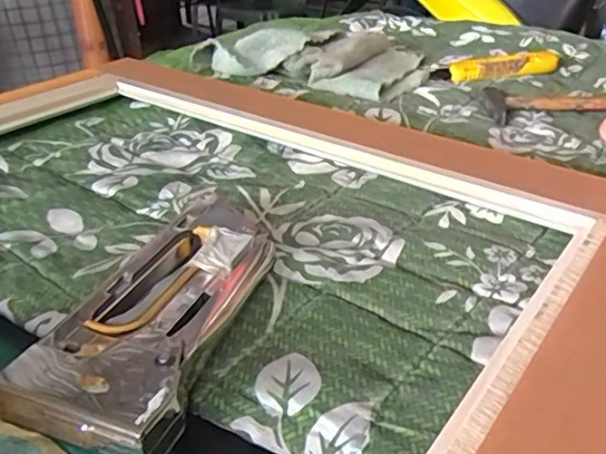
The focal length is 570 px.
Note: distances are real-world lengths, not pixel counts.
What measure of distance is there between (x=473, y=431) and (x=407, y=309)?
3.63 inches

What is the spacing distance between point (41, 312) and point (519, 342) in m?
0.249

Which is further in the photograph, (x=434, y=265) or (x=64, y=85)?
(x=64, y=85)

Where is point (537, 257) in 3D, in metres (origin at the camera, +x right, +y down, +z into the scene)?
(0.143, 0.019, 0.344)

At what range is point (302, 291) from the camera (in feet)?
1.051

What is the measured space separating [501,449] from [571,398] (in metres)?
0.043

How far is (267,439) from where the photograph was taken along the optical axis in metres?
0.243

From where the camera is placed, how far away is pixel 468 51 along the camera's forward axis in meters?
0.719

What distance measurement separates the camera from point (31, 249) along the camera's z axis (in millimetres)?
364

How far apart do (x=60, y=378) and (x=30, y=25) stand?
8.352 ft

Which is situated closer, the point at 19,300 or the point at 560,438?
the point at 560,438

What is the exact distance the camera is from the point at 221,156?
489mm

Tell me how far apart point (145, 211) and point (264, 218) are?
0.086 meters

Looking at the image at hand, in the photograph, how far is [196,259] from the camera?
308 mm

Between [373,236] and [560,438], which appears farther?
[373,236]

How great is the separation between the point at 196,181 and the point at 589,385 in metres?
0.311

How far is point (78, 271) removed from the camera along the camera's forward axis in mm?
339

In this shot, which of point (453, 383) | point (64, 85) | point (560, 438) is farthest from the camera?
point (64, 85)

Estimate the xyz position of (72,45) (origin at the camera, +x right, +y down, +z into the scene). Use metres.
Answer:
(-1.007, -0.791, 2.506)

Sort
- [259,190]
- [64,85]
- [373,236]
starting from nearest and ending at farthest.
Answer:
1. [373,236]
2. [259,190]
3. [64,85]

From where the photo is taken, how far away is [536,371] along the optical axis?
239mm

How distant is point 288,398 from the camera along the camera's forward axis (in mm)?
249

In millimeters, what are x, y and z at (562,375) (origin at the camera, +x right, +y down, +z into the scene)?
(109, 63, 237)
